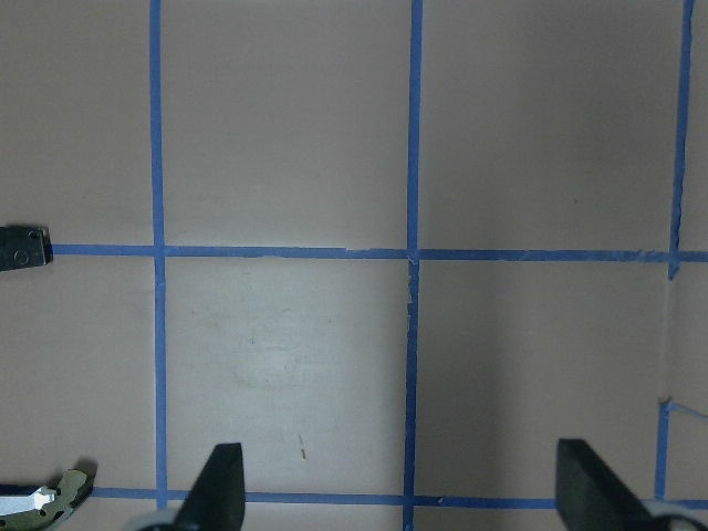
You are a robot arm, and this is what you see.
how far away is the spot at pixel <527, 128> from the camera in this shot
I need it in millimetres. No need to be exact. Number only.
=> 470
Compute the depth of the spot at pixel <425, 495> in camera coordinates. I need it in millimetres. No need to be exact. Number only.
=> 499
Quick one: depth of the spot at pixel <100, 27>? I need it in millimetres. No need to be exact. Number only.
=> 471
